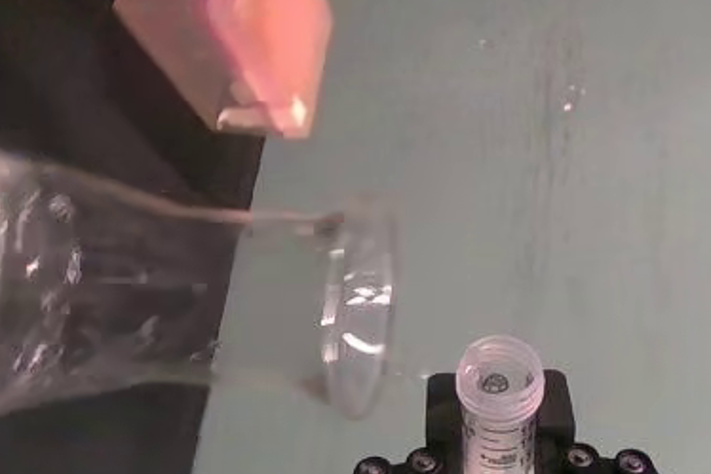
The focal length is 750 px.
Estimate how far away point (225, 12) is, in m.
0.310
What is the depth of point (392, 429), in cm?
71.1
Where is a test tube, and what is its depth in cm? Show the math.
Location: (500, 379)
Edge pixels: (464, 440), (533, 440)
Apparent size = 533 - 464 = 69 px
Physical size ≈ 1.3 cm
Depth = focal length · physical size / apparent size = 750 · 1.3 / 69 = 14.1 cm
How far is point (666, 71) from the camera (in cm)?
84.4
